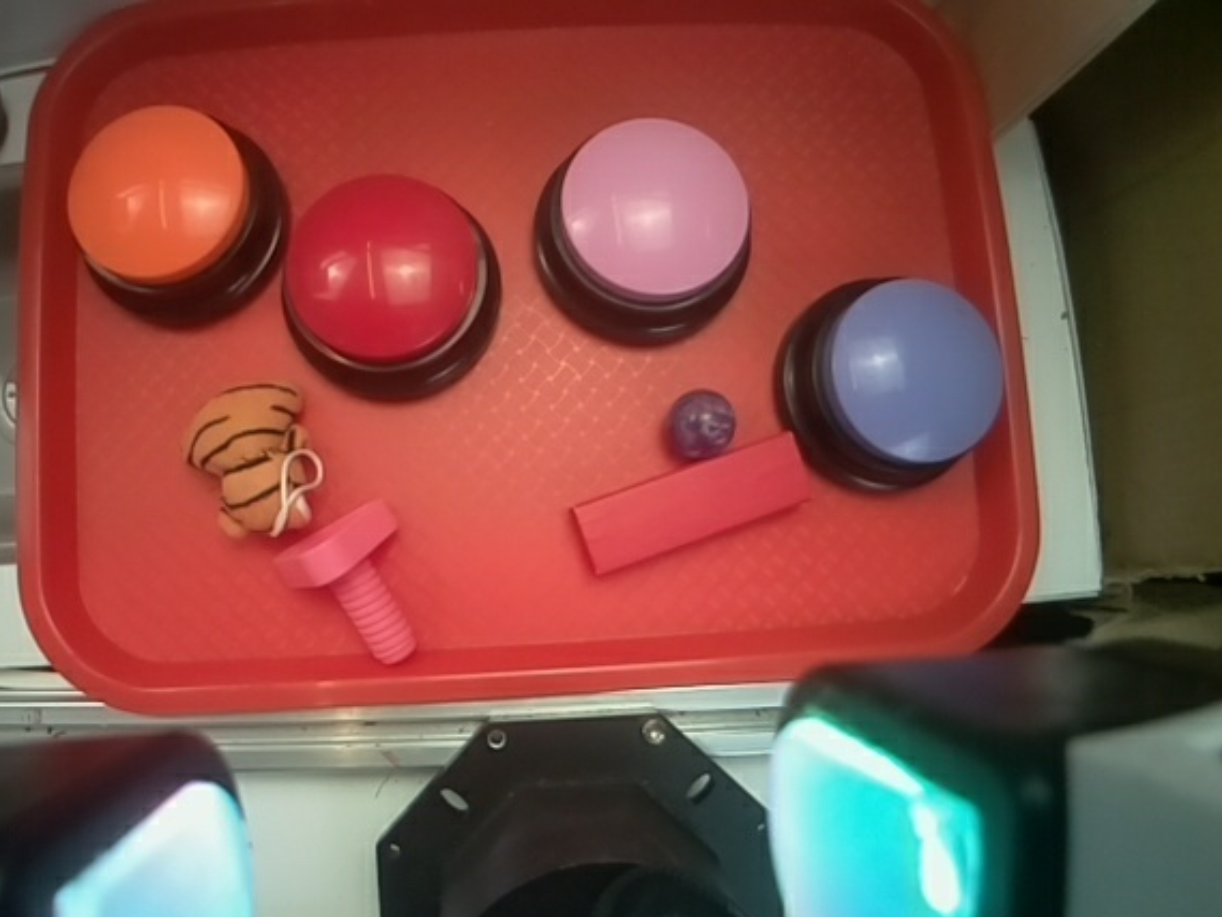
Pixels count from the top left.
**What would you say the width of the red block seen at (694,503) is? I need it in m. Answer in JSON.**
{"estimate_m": 0.028}

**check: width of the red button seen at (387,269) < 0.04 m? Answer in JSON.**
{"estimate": false}

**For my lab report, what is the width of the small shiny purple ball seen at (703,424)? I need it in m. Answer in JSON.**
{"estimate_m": 0.025}

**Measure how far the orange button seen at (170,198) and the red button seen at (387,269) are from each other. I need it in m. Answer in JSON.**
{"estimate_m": 0.087}

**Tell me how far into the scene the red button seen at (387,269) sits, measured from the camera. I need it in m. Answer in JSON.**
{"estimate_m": 0.250}

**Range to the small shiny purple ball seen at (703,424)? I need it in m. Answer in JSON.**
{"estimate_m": 0.262}

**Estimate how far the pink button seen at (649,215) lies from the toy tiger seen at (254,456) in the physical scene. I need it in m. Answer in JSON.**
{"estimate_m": 0.169}

